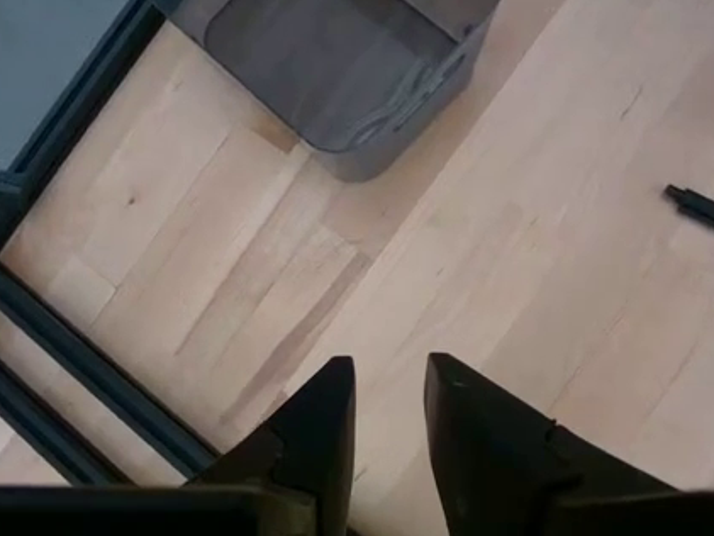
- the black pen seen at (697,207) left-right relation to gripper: Right
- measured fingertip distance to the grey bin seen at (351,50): 329 millimeters
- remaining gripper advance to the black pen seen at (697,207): 224 millimeters
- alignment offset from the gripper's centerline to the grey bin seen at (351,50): Right: 3 millimeters / up: 83 millimeters
